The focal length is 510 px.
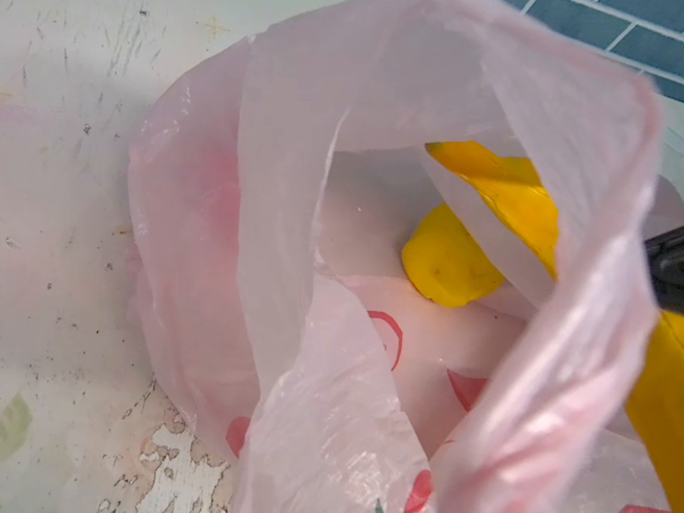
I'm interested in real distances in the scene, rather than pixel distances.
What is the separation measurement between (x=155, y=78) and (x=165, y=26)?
61 mm

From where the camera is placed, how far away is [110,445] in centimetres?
25.2

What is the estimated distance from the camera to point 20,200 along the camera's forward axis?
0.297m

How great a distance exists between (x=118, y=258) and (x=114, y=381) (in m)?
0.077

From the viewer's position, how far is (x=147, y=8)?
43.6 cm

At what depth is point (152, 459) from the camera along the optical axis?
25.9 cm

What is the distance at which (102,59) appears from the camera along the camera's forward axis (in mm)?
386

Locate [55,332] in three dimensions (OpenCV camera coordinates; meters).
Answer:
(-0.165, 0.041, 0.267)

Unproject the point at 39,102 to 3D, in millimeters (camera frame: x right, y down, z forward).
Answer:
(-217, -103, 340)

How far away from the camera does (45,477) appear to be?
0.229 metres

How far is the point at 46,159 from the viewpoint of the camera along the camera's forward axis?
12.57 inches

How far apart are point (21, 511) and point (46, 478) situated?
18mm

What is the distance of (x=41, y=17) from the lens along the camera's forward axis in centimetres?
37.9

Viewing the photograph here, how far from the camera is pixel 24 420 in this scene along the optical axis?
23.7cm

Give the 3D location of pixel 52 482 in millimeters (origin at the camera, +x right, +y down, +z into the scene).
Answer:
(-148, 108, 230)
